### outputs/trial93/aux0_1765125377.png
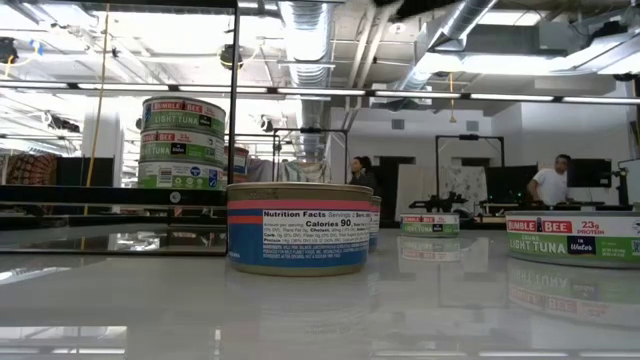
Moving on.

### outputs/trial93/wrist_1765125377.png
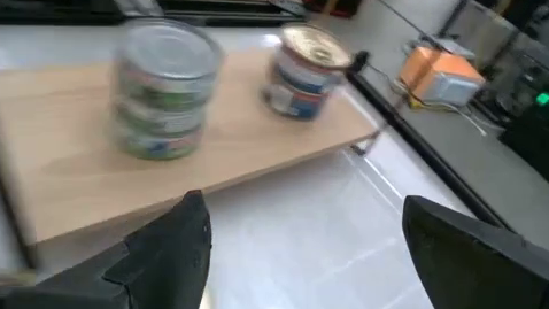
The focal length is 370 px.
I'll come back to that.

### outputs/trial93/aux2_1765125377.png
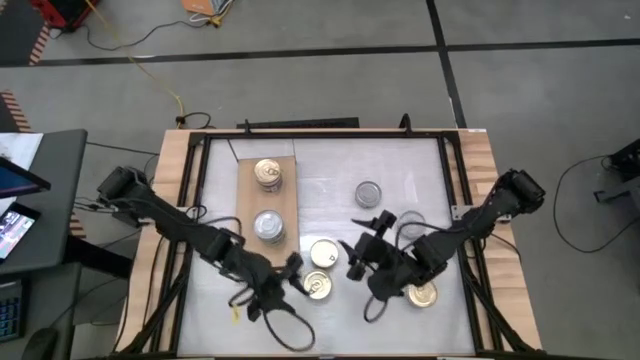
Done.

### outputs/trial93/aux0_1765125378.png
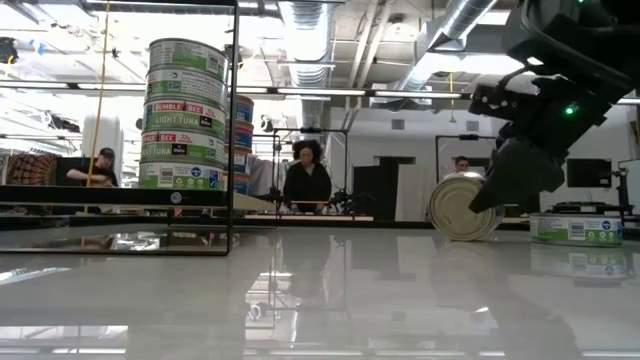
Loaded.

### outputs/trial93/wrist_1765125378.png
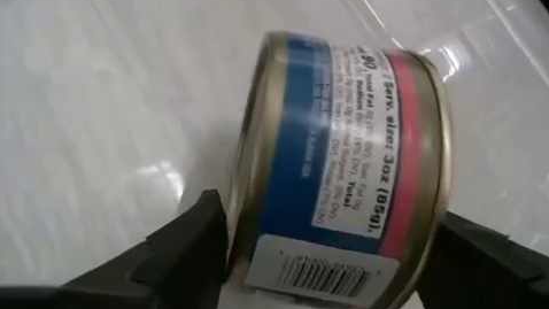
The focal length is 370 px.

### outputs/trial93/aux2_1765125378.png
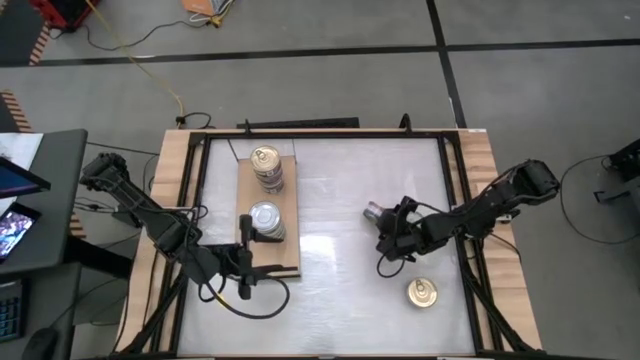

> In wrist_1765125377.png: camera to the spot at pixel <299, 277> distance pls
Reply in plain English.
Its depth is about 35.4 centimeters.
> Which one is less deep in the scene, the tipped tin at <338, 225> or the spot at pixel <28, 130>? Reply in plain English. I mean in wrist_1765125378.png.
the tipped tin at <338, 225>
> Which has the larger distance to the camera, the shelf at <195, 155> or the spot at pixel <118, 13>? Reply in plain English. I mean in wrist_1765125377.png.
That's the spot at pixel <118, 13>.
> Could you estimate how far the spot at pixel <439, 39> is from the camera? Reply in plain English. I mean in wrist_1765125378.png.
The spot at pixel <439, 39> sits about 25.3 centimeters away.
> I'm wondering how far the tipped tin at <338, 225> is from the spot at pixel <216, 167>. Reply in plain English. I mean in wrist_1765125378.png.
Roughly 9.3 centimeters.
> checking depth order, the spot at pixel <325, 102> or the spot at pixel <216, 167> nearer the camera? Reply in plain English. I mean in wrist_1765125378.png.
The closer one is the spot at pixel <325, 102>.
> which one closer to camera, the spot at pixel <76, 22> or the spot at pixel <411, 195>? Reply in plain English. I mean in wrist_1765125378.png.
Going with the spot at pixel <411, 195>.
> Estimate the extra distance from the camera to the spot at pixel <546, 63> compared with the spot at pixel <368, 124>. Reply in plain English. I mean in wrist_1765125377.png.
The spot at pixel <546, 63> is 190.8 centimeters farther back.
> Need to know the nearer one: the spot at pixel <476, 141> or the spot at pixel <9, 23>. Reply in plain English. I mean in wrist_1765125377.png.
The spot at pixel <9, 23>, by the look of it.
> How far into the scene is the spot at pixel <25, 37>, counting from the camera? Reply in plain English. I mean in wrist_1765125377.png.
46.0 centimeters or so.
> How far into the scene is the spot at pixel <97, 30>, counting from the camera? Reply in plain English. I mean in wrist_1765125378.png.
It's about 16.6 centimeters away.
